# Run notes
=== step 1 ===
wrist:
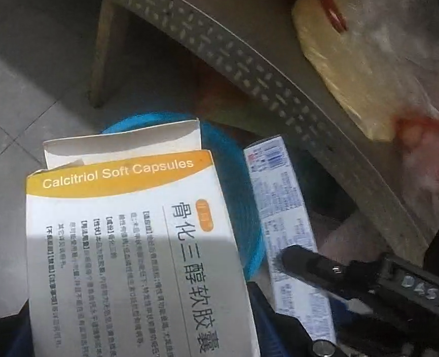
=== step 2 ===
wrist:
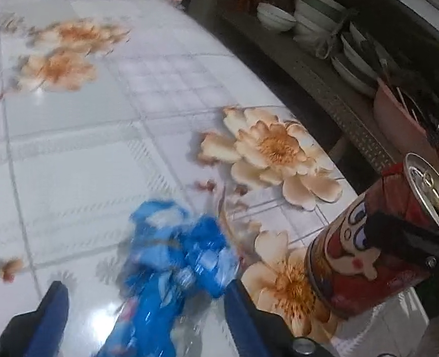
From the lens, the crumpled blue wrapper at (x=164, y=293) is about 11.9 cm away.
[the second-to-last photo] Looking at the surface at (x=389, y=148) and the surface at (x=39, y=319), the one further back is the surface at (x=389, y=148).
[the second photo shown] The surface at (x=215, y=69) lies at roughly 32.6 cm from the camera.
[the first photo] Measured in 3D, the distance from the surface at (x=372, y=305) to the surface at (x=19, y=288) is 51.4 cm.
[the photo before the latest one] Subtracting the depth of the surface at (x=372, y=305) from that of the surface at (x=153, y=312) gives -6.9 cm.
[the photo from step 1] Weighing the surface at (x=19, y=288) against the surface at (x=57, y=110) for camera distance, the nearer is the surface at (x=19, y=288).
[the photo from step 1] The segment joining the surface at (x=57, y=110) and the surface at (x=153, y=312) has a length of 58.4 cm.
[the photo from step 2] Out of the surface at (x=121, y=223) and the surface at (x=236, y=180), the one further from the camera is the surface at (x=236, y=180).
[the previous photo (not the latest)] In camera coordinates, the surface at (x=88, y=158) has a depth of 11.7 cm.
